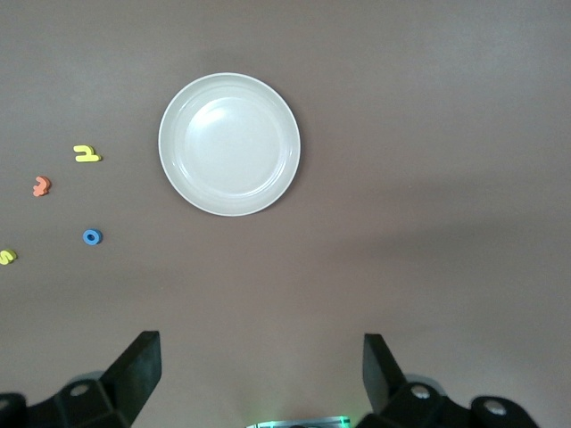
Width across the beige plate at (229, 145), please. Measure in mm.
200 millimeters
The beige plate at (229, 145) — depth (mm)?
502 millimeters
